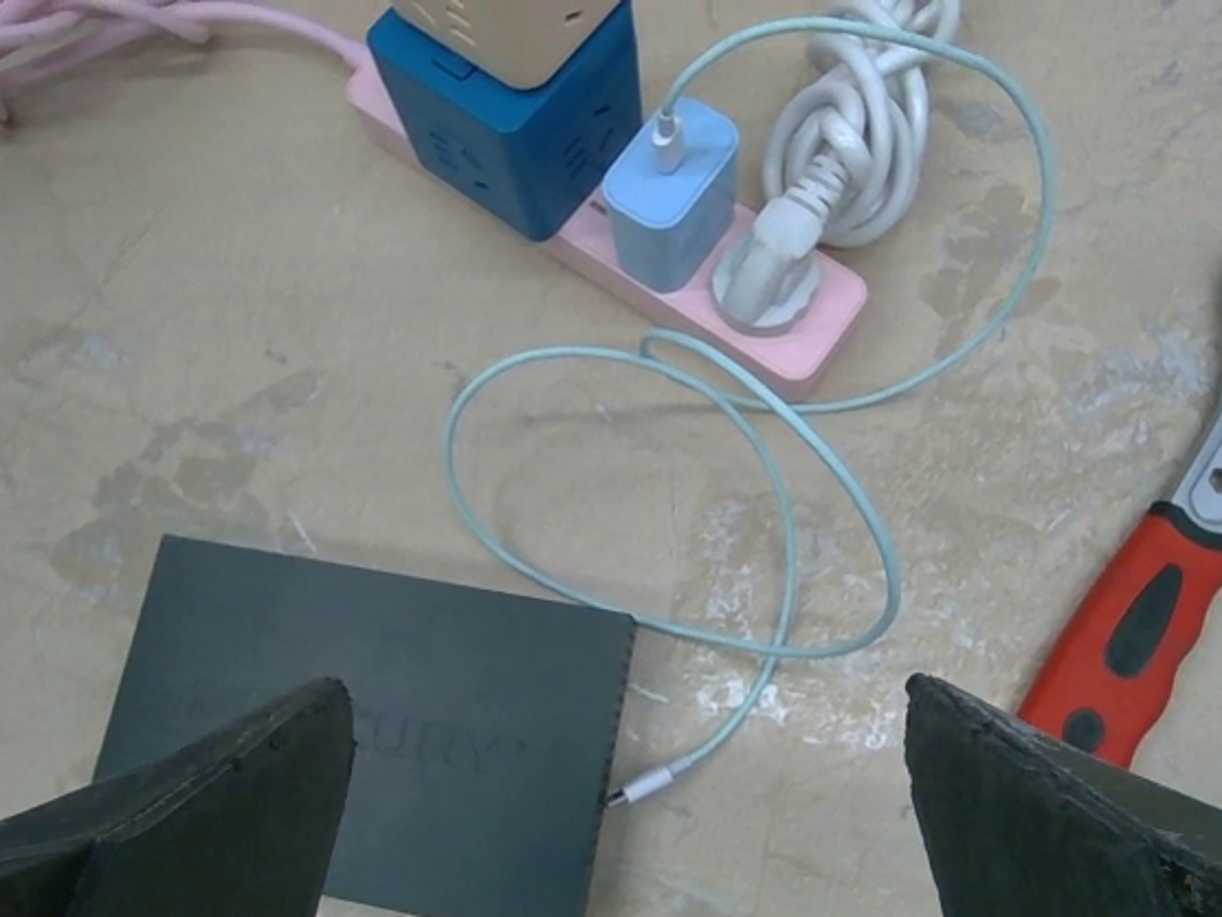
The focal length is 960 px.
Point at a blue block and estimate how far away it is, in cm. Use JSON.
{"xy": [671, 207], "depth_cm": 27.7}
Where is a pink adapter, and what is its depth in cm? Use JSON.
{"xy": [787, 357], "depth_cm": 30.9}
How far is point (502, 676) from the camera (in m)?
0.295
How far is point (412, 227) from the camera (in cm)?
36.0
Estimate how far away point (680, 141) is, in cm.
26.7
